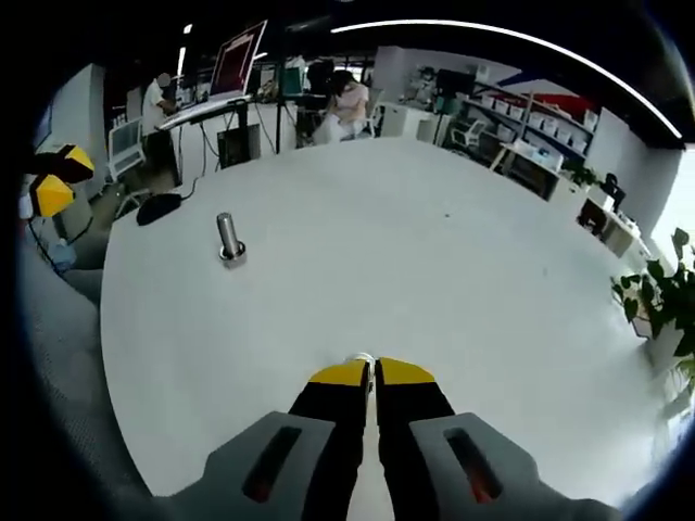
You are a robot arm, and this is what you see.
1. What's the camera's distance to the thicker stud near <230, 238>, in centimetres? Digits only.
23.0
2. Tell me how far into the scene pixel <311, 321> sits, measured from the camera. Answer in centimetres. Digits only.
21.5
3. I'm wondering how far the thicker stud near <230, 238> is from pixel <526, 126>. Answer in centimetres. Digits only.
563.0
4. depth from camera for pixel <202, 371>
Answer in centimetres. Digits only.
14.9
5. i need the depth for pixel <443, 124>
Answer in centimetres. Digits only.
342.2
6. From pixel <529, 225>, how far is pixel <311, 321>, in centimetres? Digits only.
55.8
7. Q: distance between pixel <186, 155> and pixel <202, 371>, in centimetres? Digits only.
200.9
